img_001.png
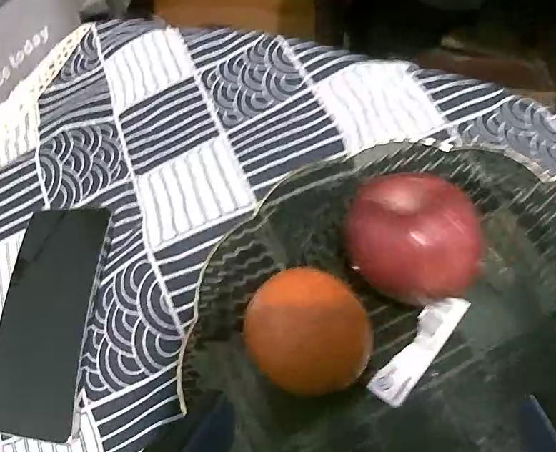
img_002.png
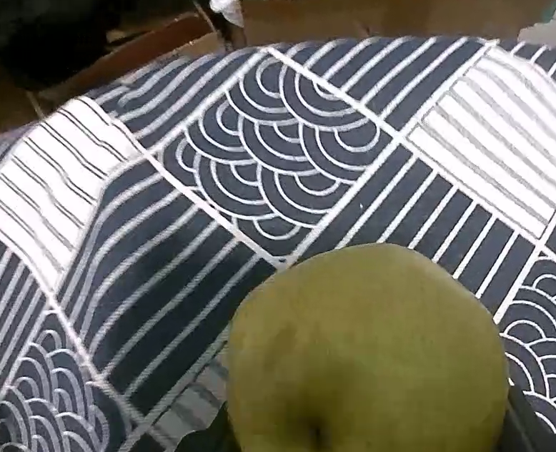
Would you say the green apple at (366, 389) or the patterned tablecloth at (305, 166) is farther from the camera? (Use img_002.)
patterned tablecloth

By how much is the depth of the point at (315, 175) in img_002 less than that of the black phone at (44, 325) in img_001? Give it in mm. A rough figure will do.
77

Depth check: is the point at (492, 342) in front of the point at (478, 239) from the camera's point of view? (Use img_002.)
yes

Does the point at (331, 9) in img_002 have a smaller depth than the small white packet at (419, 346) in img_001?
no

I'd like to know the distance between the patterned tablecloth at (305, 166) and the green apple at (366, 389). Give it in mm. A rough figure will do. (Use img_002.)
113

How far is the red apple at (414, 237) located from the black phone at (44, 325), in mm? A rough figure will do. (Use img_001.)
230

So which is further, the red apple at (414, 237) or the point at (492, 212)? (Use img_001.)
point at (492, 212)

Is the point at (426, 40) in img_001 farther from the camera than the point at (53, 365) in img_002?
yes

